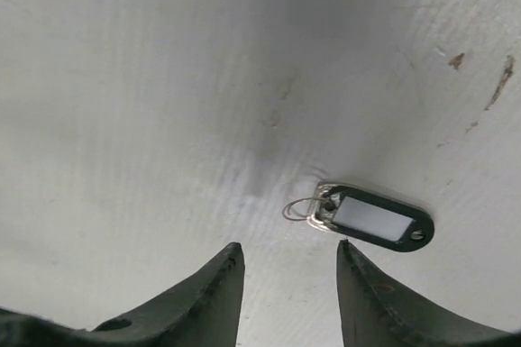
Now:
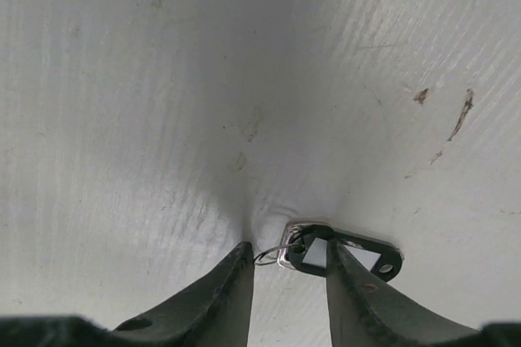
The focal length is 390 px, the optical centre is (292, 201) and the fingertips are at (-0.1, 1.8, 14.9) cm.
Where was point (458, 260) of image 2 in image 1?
[493, 238]
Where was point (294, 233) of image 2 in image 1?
[324, 192]
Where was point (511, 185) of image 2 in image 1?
out of view
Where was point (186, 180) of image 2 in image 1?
[224, 134]
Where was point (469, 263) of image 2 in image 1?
[505, 243]
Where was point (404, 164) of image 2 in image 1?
[436, 132]
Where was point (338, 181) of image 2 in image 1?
[369, 144]
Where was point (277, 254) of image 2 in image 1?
[307, 212]
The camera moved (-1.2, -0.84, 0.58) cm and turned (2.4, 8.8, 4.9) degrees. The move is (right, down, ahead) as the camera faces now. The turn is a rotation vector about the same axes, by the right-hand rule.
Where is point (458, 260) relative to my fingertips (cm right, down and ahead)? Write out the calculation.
In image 1: (493, 238)
Lens distortion: small
Without the rotation = (493, 238) rotated by (-2.4, -8.8, -4.9) degrees = (426, 238)
Shift in x = 426 - 458 = -32 px
Pixels from centre = 426 - 292 = 134 px
Depth = (focal length * move right - pixels from centre * move ahead) / shift = (390 * (-1.2) - 134 * 0.58) / (-32) = (-468 - 77.72) / (-32) = -545.72 / (-32) = 17.1 cm
Right of the camera = (x - centre x) * depth / focal length = (458 - 292) * 17.1 / 390 = 7.3 cm
Down from the camera = (y - centre y) * depth / focal length = (260 - 201) * 17.1 / 390 = 2.6 cm
From the fingertips = (right, down, depth) - fingertips = (7.3, 2.6, 17.1) - (-0.1, 1.8, 14.9) = (7.4, 0.8, 2.2) cm
Between the fingers? no
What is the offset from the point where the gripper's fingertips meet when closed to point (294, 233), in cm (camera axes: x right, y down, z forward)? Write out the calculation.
In image 1: (324, 192)
Lens distortion: small
Without the rotation = (324, 192) rotated by (-2.4, -8.8, -4.9) degrees = (264, 208)
Shift in x = 264 - 294 = -30 px
Pixels from centre = 264 - 292 = -28 px
Depth = (focal length * move right - pixels from centre * move ahead) / shift = (390 * (-1.2) - (-28) * 0.58) / (-30) = (-468 - (-16.24)) / (-30) = -451.76 / (-30) = 15.1 cm
Right of the camera = (x - centre x) * depth / focal length = (294 - 292) * 15.1 / 390 = 0.1 cm
Down from the camera = (y - centre y) * depth / focal length = (233 - 201) * 15.1 / 390 = 1.2 cm
From the fingertips = (right, down, depth) - fingertips = (0.1, 1.2, 15.1) - (-0.1, 1.8, 14.9) = (0.2, -0.6, 0.2) cm
Between the fingers? maybe
